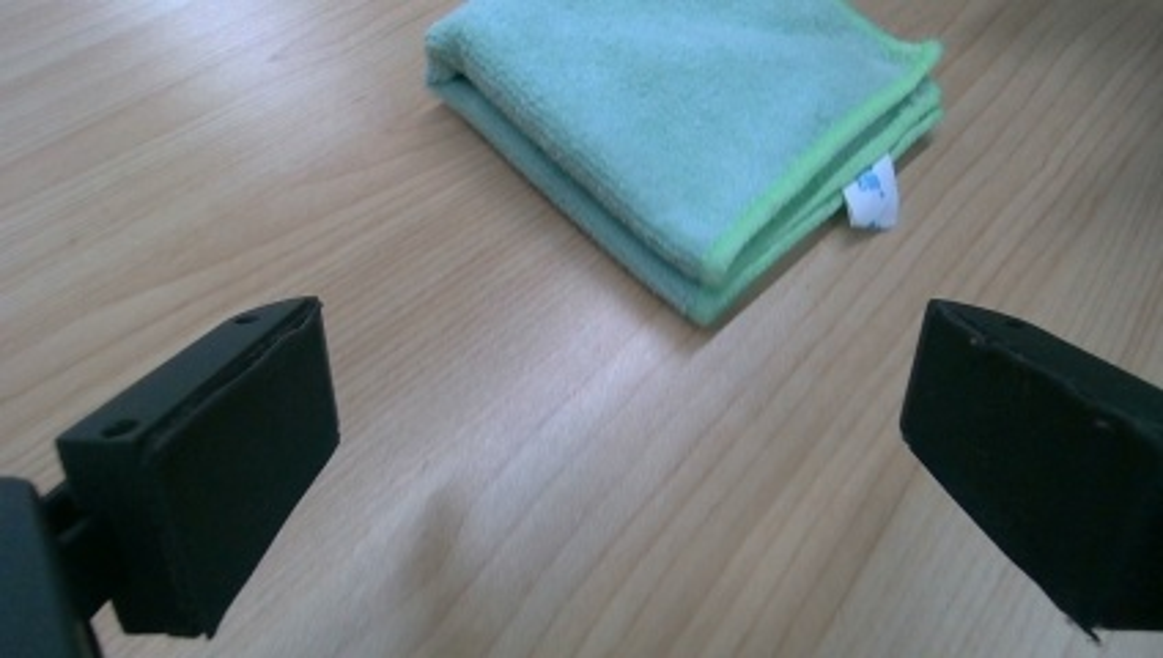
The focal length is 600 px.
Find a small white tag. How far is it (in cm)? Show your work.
Position in the image: (870, 196)
Edge pixels: (867, 171), (876, 228)
Size in the image = √((876 − 867)² + (228 − 171)²) = 58 px
Real size ≈ 1.7 cm
Distance from the camera = focal length × real size / size in the image = 600 × 1.7 / 58 = 17.6 cm
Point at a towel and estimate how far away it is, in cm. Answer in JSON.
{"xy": [692, 116], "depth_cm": 17.2}
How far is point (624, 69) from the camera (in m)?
0.176
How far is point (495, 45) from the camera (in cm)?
17.4
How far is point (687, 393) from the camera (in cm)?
15.2
